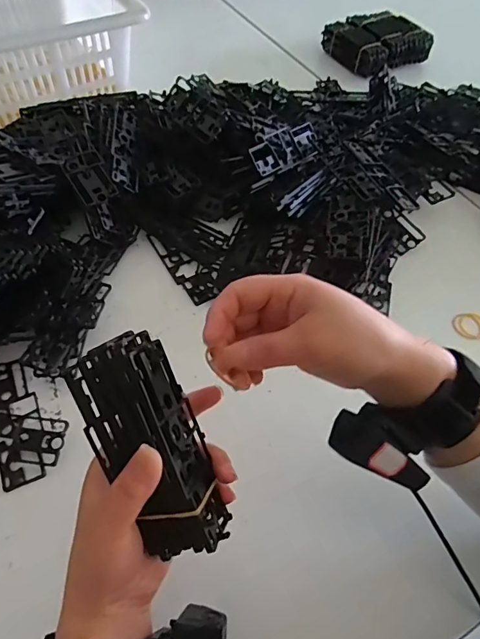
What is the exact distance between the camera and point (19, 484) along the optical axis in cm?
36.7

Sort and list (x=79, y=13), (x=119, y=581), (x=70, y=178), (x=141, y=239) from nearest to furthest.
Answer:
(x=119, y=581) → (x=70, y=178) → (x=141, y=239) → (x=79, y=13)

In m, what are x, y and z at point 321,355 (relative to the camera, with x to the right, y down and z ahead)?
(0.046, 0.020, 0.252)

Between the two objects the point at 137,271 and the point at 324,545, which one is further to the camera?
the point at 137,271

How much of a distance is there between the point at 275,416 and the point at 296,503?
77 mm

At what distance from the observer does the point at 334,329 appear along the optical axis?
0.250 meters

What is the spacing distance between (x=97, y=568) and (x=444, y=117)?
2.287 feet

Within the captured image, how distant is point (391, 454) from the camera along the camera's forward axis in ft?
0.944

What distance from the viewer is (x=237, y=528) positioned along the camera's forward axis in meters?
0.393

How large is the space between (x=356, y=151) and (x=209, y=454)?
0.436m

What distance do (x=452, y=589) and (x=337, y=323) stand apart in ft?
0.826

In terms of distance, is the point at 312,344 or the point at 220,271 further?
the point at 220,271

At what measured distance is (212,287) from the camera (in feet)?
1.567

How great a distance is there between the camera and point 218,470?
0.882 feet

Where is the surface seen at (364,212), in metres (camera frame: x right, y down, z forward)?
(0.140, -0.121, 0.505)

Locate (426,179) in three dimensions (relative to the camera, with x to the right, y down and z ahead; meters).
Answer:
(0.228, -0.171, 0.551)

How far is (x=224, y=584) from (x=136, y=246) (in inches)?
14.12

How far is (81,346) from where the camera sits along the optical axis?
439mm

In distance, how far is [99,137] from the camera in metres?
0.512

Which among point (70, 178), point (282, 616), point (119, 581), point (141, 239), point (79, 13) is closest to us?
point (119, 581)

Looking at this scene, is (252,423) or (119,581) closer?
(119,581)

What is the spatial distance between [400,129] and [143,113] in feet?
1.123

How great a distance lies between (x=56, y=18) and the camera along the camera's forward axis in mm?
810
